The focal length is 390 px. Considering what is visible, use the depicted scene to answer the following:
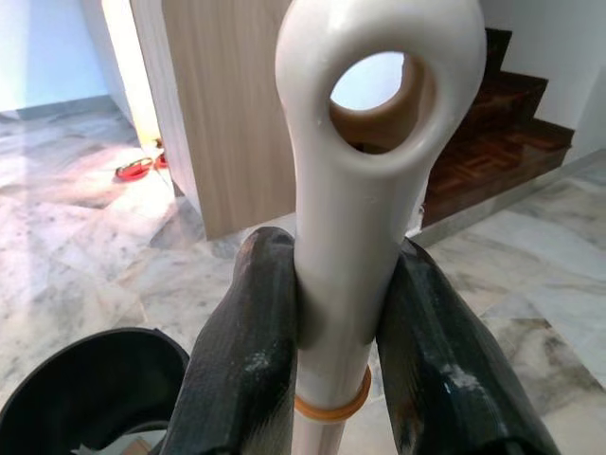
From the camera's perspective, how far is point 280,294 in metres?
0.071

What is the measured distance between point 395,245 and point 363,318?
0.016 m

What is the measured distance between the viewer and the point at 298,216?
0.077 metres

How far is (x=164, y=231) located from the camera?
54.83 inches

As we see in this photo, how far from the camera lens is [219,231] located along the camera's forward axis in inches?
53.16

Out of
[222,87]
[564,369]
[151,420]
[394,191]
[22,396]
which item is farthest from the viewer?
[222,87]

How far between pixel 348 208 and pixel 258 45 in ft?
3.856

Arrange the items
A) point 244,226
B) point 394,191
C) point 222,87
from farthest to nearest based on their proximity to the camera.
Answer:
point 244,226 > point 222,87 > point 394,191

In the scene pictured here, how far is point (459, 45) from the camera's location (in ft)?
0.209

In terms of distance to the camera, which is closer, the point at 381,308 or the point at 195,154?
the point at 381,308

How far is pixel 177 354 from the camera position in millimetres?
668

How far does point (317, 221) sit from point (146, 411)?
2.932 feet

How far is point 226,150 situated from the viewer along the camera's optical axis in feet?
3.997

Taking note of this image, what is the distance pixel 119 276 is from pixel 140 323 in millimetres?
235

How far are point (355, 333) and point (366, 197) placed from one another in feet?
0.108

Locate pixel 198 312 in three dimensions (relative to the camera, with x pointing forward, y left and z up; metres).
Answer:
(1.075, 0.304, -0.237)

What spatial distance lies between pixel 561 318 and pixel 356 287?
121.9cm

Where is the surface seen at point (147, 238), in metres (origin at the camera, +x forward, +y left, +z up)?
(1.361, 0.565, -0.040)

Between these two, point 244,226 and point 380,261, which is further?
point 244,226

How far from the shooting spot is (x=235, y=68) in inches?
43.59

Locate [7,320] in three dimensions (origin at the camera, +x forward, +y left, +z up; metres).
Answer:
(1.065, 0.831, -0.259)

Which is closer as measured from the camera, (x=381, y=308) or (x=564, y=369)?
(x=381, y=308)

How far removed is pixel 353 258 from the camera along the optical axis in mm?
70
